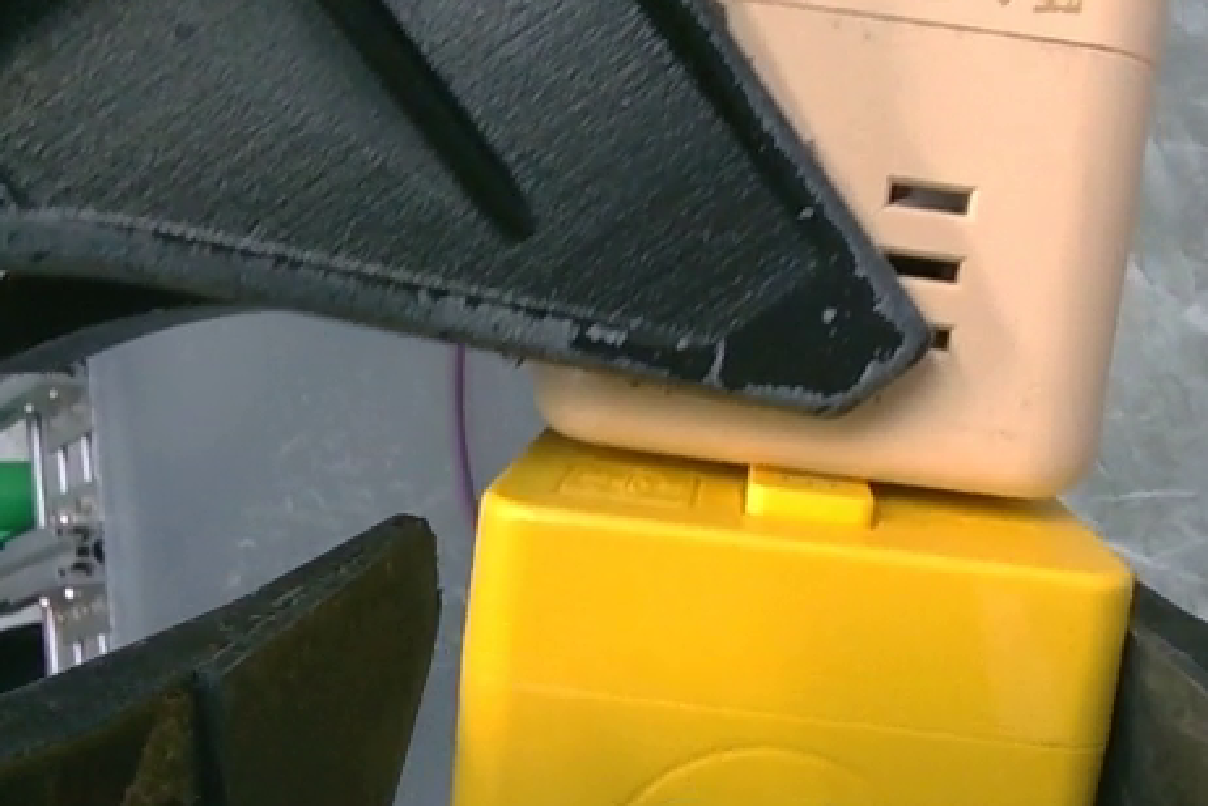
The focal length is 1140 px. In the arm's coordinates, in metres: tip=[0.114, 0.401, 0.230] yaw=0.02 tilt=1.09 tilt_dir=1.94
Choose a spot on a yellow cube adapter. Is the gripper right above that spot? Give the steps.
Yellow cube adapter: at (785, 773)
Where the gripper would land: (1166, 535)
Offset right in the picture ≈ 0.037 m (measured in the arm's xy plane; from this camera angle, the point appears left of the landing spot)
Offset up in the picture ≈ -0.019 m
Picture right, in the arm's axes = (cos(yaw), sin(yaw)) = (cos(0.02), sin(0.02)) = (1.000, 0.020)
Picture up, in the arm's axes = (-sin(yaw), cos(yaw)) = (-0.020, 1.000)
Move = offset right × picture right + offset up × picture up = 0.037 × (1.000, 0.020) + (-0.019) × (-0.020, 1.000) = (0.037, -0.018) m
Goal = tip + move = (0.114, 0.401) + (0.037, -0.018) = (0.151, 0.383) m
Length of the move = √(0.037² + (-0.018)²) = 0.041 m
Lined up (within 0.02 m)? 0.041 ≥ 0.02, so no
